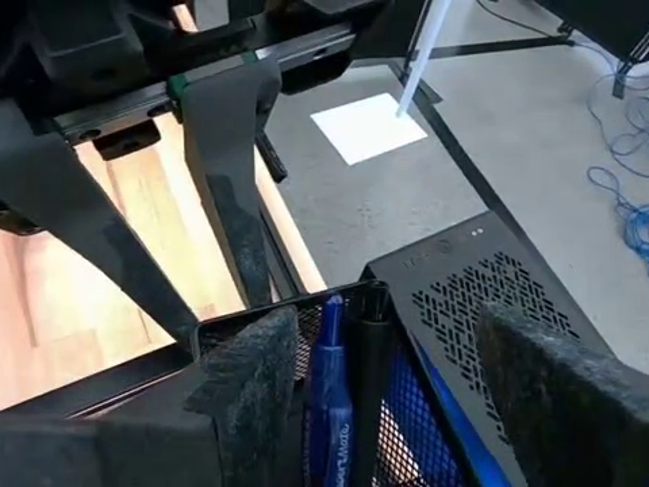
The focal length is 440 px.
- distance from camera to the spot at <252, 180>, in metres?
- 0.126 m
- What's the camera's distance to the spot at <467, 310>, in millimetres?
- 568 mm
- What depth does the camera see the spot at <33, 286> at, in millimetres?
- 347 mm
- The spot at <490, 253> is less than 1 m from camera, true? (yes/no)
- yes
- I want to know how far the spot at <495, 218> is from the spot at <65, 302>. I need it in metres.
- 0.568 m
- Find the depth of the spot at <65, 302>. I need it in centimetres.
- 34.4 cm
